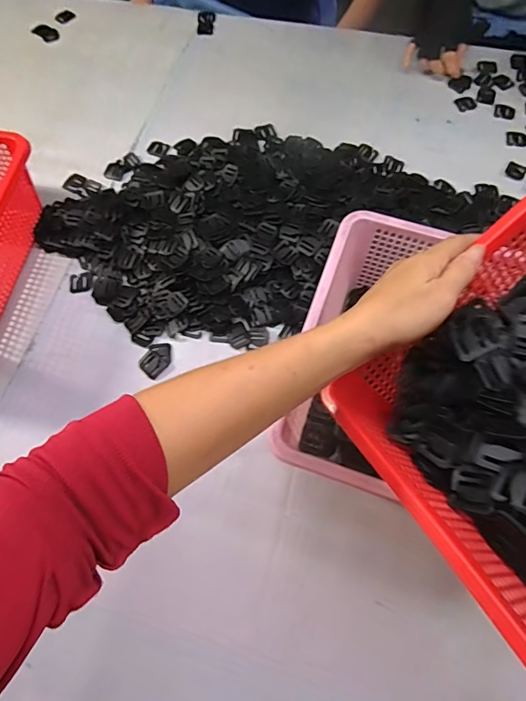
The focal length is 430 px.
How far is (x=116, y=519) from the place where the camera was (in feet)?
0.791

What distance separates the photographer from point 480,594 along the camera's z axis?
23.7cm

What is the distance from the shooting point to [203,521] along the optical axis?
503 millimetres

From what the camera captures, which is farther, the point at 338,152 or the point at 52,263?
the point at 338,152

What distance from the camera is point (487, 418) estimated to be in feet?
1.047

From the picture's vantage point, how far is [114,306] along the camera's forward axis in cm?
59.7

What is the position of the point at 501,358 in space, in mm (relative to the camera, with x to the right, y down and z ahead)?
(183, 7, 327)

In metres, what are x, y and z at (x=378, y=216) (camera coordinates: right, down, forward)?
(0.135, -0.157, 0.498)

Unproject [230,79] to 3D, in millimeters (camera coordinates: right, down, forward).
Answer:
(-61, -501, 787)

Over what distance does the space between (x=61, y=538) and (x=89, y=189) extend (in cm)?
62.1

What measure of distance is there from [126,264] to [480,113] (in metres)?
0.660

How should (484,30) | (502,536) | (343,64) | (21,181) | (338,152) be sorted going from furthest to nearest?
1. (484,30)
2. (343,64)
3. (338,152)
4. (21,181)
5. (502,536)

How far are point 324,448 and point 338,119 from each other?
1.890 feet

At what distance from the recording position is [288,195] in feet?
2.090

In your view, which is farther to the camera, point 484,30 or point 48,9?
point 484,30

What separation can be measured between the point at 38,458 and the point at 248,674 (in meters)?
0.374

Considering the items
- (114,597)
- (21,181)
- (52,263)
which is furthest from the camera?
(52,263)

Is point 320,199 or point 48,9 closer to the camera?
point 320,199

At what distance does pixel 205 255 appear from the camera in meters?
0.604

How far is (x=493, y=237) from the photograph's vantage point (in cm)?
32.1

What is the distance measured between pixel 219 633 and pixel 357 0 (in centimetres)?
128.7

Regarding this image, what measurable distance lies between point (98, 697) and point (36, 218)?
23.87 inches

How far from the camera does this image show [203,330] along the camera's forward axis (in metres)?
0.585
